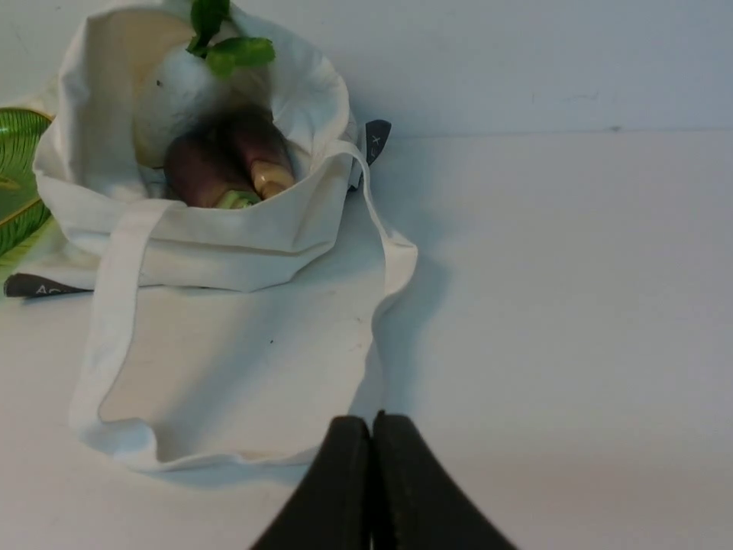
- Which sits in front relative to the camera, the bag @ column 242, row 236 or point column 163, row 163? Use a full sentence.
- When the bag @ column 242, row 236 and point column 163, row 163 are compared by distance to the camera, the closer is the bag @ column 242, row 236.
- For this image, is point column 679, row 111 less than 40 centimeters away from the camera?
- No
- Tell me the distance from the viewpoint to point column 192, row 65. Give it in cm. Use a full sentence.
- The distance from the camera to point column 192, row 65 is 45.7 centimeters.
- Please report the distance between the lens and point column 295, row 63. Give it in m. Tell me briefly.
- The depth of point column 295, row 63 is 0.465 meters.
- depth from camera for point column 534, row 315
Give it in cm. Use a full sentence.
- Point column 534, row 315 lies at roughly 38.3 centimeters from the camera.
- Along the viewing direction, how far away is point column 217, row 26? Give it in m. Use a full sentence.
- Looking through the camera, point column 217, row 26 is about 0.441 meters away.
